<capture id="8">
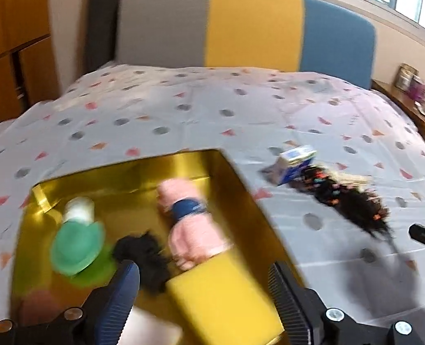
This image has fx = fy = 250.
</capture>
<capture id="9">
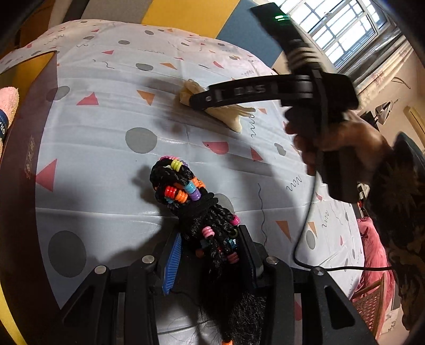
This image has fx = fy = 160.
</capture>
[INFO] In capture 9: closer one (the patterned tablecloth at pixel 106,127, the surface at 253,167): The patterned tablecloth at pixel 106,127.
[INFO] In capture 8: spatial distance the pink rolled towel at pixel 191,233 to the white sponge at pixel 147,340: 4.6 in.
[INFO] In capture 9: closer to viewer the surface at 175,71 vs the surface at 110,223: The surface at 110,223.
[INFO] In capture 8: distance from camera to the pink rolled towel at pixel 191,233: 10.0 in.
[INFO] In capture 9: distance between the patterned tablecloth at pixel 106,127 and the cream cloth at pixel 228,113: 6.1 in.
